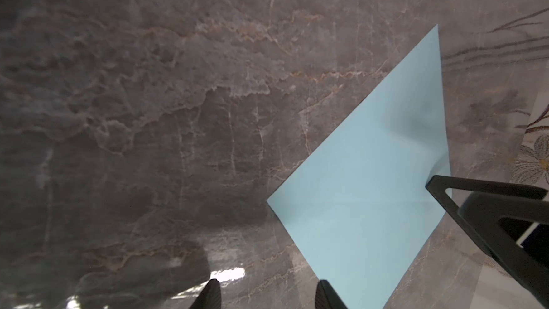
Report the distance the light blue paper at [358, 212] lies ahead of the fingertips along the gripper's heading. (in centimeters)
Counting only the direction the gripper points, the light blue paper at [358, 212] is ahead of the jaw tips by 6.6 cm.
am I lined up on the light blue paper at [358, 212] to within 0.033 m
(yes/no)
No.
